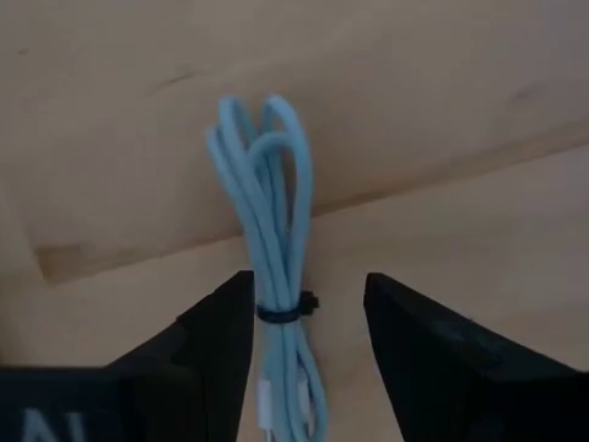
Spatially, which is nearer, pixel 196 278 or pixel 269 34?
pixel 269 34

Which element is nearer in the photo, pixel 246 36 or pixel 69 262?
pixel 246 36

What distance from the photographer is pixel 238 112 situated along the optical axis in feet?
0.348

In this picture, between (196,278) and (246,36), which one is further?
(196,278)

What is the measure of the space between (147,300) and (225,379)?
2.92 inches

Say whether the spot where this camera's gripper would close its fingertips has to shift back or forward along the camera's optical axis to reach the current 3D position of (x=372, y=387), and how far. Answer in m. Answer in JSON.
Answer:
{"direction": "forward", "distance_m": 0.029}

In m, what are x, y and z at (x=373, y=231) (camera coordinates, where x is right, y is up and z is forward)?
(0.024, -0.003, 0.123)

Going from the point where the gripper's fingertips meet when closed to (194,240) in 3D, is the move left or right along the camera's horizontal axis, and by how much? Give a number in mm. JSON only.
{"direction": "left", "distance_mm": 38}

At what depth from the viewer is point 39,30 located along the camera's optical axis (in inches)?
4.49

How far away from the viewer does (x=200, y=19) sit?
0.110 metres

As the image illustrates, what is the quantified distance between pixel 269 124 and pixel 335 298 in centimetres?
5.9

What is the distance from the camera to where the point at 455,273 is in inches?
4.90

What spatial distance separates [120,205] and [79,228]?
0.018 meters

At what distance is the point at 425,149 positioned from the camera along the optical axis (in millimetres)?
115

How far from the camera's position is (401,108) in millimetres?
112

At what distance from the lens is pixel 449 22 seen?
10.5cm

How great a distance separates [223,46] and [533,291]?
0.118 metres

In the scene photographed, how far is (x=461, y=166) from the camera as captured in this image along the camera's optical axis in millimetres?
115

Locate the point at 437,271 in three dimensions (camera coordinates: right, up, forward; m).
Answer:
(0.044, -0.016, 0.125)

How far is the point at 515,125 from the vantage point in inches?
4.37

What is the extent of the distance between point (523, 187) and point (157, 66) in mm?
111

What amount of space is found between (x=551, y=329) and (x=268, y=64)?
11.9cm

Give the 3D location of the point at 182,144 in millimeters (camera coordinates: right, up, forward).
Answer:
(-35, 23, 120)

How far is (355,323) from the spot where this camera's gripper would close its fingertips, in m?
0.030

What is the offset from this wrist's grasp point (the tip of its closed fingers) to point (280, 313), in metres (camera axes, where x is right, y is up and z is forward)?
(-0.009, -0.006, 0.001)
